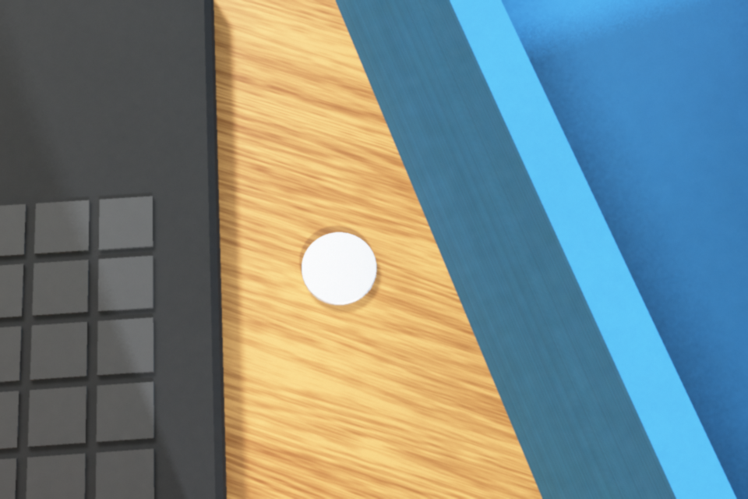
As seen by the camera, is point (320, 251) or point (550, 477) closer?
point (550, 477)

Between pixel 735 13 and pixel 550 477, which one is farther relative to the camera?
pixel 735 13

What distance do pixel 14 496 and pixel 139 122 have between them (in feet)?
0.383

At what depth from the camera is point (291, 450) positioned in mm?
319

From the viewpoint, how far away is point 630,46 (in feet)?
1.181

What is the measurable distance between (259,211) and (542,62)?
0.343 feet

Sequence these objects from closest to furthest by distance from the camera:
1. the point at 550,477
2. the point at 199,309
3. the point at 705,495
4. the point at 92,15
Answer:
1. the point at 705,495
2. the point at 550,477
3. the point at 199,309
4. the point at 92,15

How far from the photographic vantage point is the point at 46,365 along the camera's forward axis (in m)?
0.313

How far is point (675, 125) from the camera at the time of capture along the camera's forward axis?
35.1 centimetres

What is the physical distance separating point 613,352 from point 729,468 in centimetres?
13.1

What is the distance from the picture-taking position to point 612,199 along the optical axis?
342 millimetres

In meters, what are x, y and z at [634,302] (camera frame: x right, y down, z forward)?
(0.050, 0.010, 0.209)

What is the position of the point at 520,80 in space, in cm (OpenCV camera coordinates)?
(3.0, -3.5, 22.4)

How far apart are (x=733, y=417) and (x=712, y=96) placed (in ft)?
0.343

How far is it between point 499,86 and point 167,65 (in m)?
0.154

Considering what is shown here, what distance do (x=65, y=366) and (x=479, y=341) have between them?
12.0cm

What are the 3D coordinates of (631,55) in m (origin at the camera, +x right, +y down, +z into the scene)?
(0.084, -0.063, 0.359)

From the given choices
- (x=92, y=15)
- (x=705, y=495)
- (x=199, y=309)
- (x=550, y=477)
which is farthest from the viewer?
(x=92, y=15)

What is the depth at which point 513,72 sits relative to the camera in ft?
0.738

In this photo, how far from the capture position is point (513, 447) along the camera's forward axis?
319mm

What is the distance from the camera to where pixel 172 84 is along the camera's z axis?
1.129ft

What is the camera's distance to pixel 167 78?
1.131 ft

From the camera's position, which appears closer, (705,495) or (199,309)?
(705,495)
